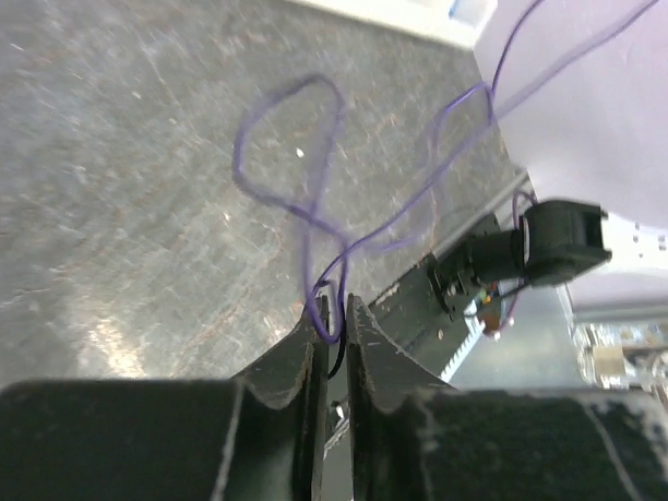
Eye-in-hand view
Input: Depth check: which is nearer the camera, the spot at column 332, row 274 or the spot at column 35, row 343?
Output: the spot at column 35, row 343
Input: Estimate the distance between the camera and the spot at column 229, row 341.
Output: 291 mm
Input: Distance of the spot at column 571, row 257 from camera < 900 mm?
Output: yep
Input: Compared with the spot at column 269, row 269, is the spot at column 499, row 90 farther from the camera?
Output: yep
Input: Is it more than 350 mm from the camera to the spot at column 591, row 379?
Output: yep
